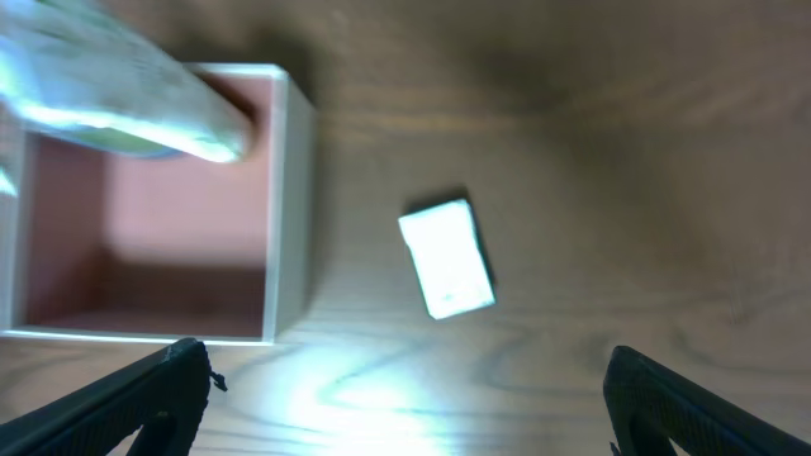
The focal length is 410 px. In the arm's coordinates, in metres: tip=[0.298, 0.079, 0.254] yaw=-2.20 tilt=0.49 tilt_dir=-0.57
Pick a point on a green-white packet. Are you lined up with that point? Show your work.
Green-white packet: at (91, 82)
Where the gripper would land: (412, 284)
Error right in the picture ≈ -0.156 m
Error up in the picture ≈ 0.111 m
Picture right, in the arm's axes = (cos(yaw), sin(yaw)) = (cos(-2.20), sin(-2.20)) = (-0.589, -0.808)
Picture up, in the arm's axes = (-sin(yaw), cos(yaw)) = (0.808, -0.589)
Move = error right × picture right + error up × picture up = -0.156 × (-0.589, -0.808) + 0.111 × (0.808, -0.589) = (0.182, 0.061) m
Target = tip + move = (0.298, 0.079) + (0.182, 0.061) = (0.480, 0.140) m
Distance to move = √(0.182² + 0.061²) = 0.192 m
Lined up (within 0.02 m)? 0.192 ≥ 0.02, so no
